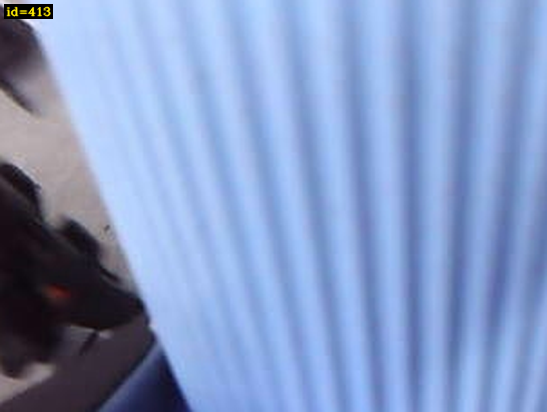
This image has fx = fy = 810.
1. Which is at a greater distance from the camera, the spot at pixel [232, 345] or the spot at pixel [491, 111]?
The spot at pixel [232, 345]
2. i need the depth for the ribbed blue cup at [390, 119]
5.9 centimeters
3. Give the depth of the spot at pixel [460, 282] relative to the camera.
6.9 centimeters
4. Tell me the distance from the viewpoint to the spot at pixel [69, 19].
6.5 centimeters
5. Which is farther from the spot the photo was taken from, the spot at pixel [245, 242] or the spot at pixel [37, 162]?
The spot at pixel [37, 162]
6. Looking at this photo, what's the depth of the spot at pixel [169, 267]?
7.9 centimeters
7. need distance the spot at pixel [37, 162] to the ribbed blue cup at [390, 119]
57.2 centimeters
